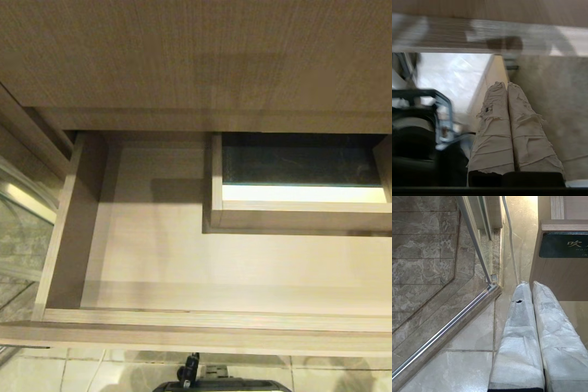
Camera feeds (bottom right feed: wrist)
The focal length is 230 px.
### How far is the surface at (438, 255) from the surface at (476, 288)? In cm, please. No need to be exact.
15 cm

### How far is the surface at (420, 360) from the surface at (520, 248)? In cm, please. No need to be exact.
39 cm

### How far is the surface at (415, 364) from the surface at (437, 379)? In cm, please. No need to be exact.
6 cm

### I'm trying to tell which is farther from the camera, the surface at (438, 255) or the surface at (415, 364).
the surface at (438, 255)

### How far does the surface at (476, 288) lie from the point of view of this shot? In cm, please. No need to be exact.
59 cm

